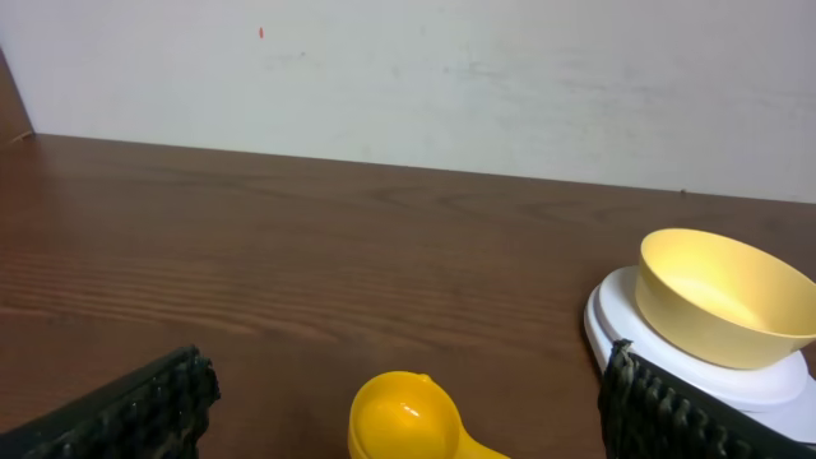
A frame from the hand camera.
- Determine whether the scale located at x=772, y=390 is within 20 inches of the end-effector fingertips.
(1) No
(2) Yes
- (2) Yes
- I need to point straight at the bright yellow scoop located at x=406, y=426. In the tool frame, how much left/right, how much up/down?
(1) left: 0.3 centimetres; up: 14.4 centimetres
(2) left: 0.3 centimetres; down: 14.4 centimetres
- (2) left: 0.3 centimetres; down: 14.4 centimetres
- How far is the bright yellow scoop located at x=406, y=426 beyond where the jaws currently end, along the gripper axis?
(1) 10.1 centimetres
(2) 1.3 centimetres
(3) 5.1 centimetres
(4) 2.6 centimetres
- (1) 10.1 centimetres
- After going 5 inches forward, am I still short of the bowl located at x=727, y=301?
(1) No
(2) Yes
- (2) Yes
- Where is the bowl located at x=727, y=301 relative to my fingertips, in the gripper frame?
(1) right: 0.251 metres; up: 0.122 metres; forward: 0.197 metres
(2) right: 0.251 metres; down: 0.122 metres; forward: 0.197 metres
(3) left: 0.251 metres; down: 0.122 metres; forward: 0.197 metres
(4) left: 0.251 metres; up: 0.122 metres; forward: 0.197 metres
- (2) right: 0.251 metres; down: 0.122 metres; forward: 0.197 metres
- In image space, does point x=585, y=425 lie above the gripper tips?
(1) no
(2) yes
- (1) no
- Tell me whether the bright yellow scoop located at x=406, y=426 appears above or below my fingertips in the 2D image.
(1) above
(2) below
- (2) below
